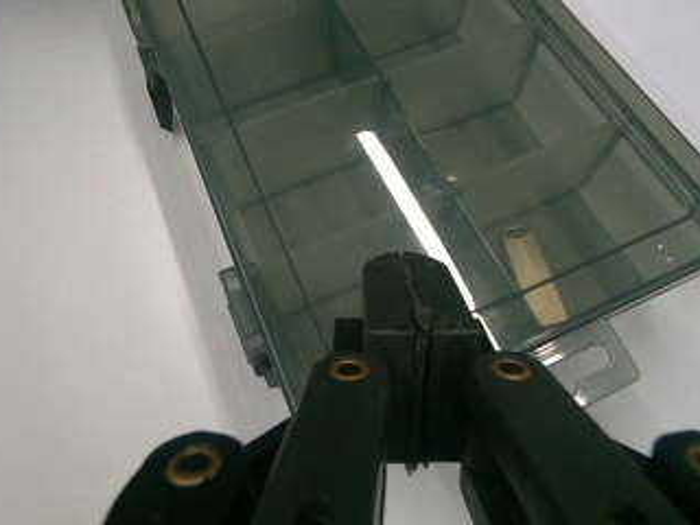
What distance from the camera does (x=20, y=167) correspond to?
7.80 inches

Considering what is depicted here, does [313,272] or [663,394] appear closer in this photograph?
[313,272]

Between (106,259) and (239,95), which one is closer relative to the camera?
(106,259)

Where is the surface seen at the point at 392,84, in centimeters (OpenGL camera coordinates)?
(1.5, 6.0, -16.0)

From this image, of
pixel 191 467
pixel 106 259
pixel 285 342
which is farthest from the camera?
pixel 106 259

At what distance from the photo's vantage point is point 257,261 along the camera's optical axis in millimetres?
128

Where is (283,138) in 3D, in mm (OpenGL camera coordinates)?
(-23, 42, -162)

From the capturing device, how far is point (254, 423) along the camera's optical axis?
0.154 metres

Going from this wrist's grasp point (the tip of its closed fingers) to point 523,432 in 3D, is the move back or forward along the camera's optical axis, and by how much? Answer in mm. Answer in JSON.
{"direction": "back", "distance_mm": 54}

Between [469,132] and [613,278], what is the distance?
0.307 feet

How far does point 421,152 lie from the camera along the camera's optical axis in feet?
0.490

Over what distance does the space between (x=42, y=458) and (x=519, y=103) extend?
8.56 inches

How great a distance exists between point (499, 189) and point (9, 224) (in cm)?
18.5

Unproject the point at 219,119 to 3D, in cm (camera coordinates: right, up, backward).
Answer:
(-4.0, 4.4, -14.8)

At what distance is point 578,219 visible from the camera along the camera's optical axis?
176 mm

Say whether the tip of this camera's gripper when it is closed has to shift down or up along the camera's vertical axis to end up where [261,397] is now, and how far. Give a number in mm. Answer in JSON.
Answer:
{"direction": "down", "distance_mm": 36}

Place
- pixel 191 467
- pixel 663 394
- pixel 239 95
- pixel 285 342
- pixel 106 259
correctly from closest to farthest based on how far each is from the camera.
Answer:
pixel 191 467
pixel 285 342
pixel 663 394
pixel 106 259
pixel 239 95

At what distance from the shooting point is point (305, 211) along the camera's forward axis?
0.182 meters

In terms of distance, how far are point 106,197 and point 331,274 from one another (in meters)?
0.115

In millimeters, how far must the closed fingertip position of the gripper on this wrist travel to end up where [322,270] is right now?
25

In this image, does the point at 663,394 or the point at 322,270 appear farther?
the point at 663,394

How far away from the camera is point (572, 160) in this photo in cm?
15.6

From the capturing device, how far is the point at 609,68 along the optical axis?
0.500 feet

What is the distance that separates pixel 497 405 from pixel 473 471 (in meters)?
0.016

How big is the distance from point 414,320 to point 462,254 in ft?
0.181

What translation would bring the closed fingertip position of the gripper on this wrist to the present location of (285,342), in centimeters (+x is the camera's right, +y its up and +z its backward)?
(-2.7, -1.1, -0.6)

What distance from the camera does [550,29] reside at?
0.537 feet
